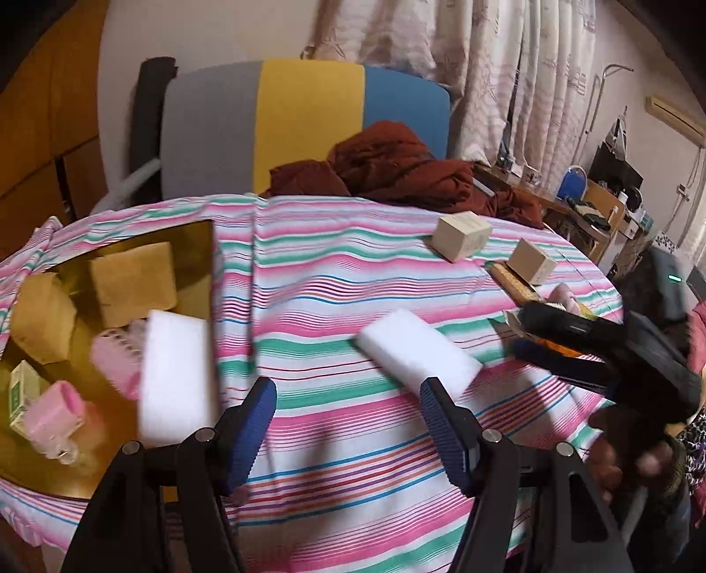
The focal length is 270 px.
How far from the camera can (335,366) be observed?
0.704 feet

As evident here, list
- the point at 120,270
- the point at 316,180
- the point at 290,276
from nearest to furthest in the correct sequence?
the point at 120,270, the point at 290,276, the point at 316,180

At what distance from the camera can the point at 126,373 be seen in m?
0.138

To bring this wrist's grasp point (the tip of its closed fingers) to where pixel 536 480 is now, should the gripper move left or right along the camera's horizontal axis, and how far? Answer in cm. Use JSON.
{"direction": "right", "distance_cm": 5.8}

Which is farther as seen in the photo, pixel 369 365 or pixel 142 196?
pixel 142 196

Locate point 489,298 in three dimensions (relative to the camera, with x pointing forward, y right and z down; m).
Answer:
(0.325, 0.189, -0.012)

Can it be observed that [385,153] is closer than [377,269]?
No

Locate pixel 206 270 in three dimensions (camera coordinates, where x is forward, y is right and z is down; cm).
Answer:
(27.4, -15.8, -4.1)

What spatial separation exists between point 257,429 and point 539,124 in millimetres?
1686

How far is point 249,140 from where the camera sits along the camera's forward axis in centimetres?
76.3

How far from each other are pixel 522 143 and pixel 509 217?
95.7cm

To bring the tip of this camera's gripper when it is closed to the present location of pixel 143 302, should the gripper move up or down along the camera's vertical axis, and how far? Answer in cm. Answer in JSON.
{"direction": "up", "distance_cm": 3.9}

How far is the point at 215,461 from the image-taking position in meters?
0.063

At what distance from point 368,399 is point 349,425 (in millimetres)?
26

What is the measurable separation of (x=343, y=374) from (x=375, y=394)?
30 mm

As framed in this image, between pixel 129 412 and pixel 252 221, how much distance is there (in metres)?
0.297

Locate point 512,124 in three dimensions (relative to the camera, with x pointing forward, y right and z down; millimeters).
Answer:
(979, 872, -966)

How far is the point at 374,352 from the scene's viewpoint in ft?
0.718

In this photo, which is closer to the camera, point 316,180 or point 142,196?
point 316,180

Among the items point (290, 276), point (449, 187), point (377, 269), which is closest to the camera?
point (290, 276)

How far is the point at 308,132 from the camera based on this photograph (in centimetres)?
79.1

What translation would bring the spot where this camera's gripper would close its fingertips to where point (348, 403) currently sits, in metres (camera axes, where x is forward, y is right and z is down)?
(0.062, 0.001, 0.036)

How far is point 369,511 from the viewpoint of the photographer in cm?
13.5

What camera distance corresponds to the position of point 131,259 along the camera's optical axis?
0.510 ft

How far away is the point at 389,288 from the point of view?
298 mm

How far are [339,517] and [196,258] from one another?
0.295 m

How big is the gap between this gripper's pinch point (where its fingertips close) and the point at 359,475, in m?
0.079
